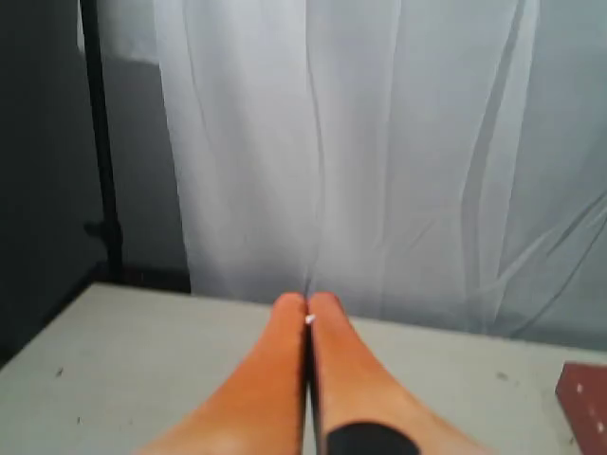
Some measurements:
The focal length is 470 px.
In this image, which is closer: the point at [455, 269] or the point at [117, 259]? The point at [455, 269]
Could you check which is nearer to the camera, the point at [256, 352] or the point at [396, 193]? The point at [256, 352]
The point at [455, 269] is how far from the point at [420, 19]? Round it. 0.33 metres
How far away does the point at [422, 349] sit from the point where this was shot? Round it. 0.59 metres
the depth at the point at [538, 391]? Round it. 0.54 metres
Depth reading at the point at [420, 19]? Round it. 0.52 metres
